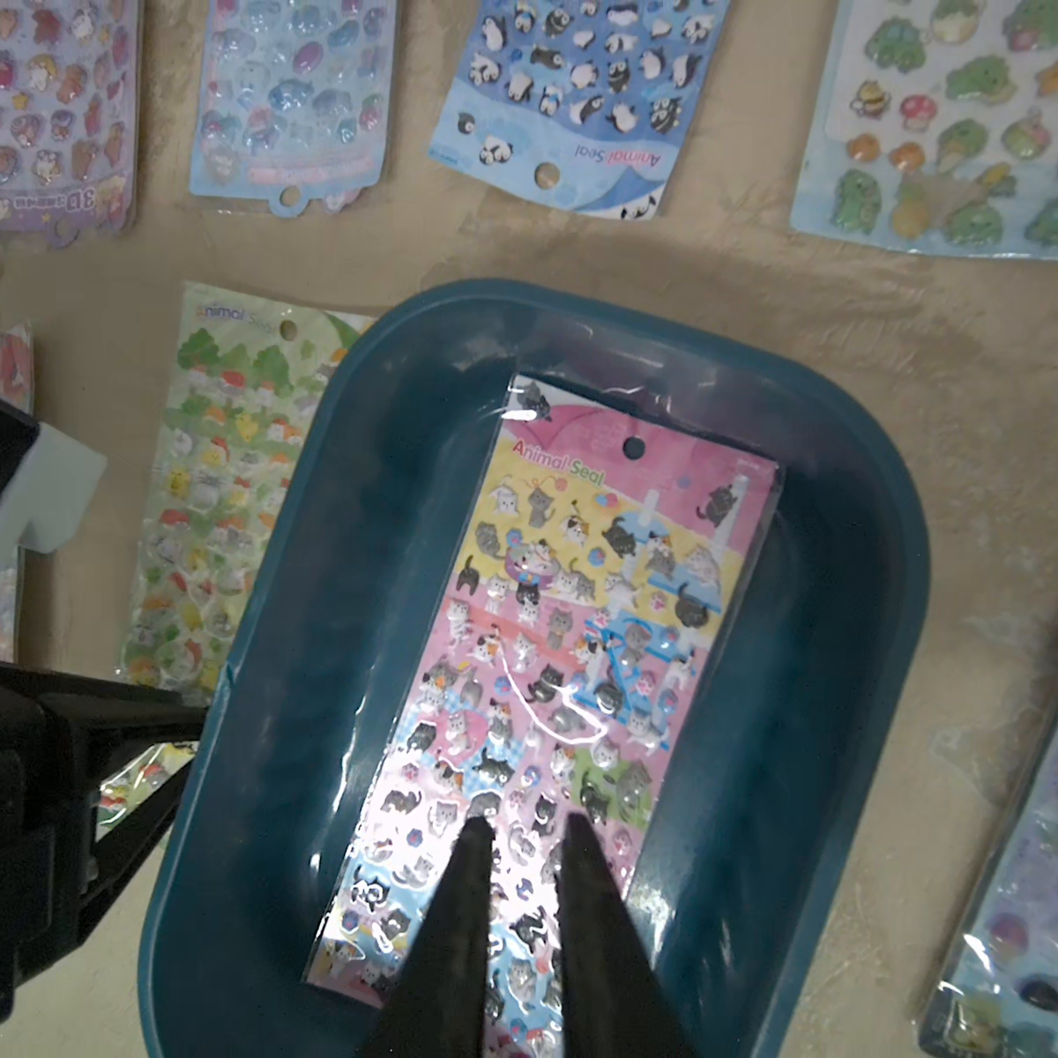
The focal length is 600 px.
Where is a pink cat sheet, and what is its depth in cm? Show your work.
Position in the image: (602, 560)
Opposite edges: (414, 680), (666, 769)
Size in the image = sqrt((666 - 414)**2 + (769 - 680)**2) = 267 px
True size ~ 9.5 cm
Depth = focal length * true size / size in the image = 600 * 9.5 / 267 = 21.3 cm
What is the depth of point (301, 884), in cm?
22.3
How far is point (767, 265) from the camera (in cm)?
21.4
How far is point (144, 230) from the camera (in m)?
0.28
